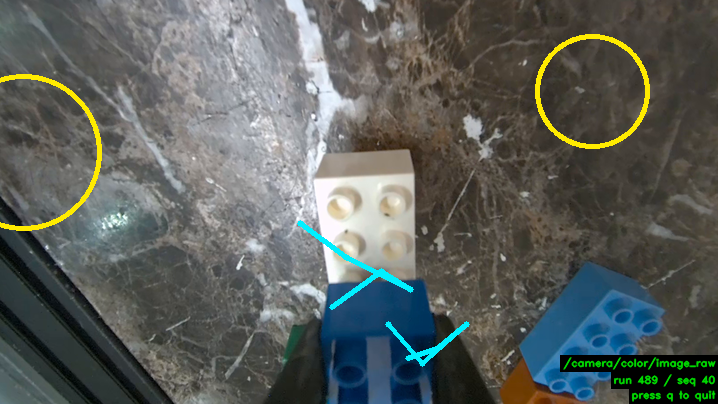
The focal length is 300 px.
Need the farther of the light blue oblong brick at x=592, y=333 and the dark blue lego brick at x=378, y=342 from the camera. the light blue oblong brick
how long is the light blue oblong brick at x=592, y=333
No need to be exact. approx. 7 centimetres
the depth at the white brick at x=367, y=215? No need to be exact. approx. 10 centimetres
